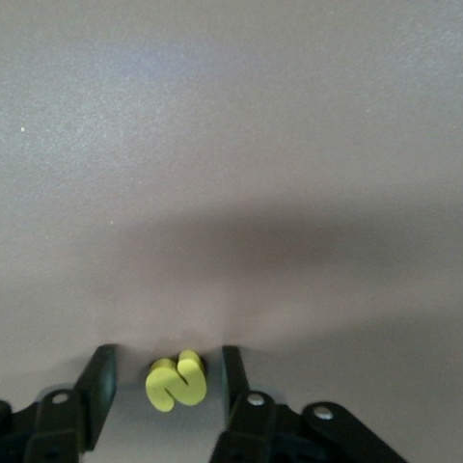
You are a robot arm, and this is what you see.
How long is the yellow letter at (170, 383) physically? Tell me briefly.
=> 0.024 metres.
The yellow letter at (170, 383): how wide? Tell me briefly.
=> Probably around 0.017 metres.
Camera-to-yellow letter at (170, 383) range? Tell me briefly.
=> Somewhere near 0.148 metres.
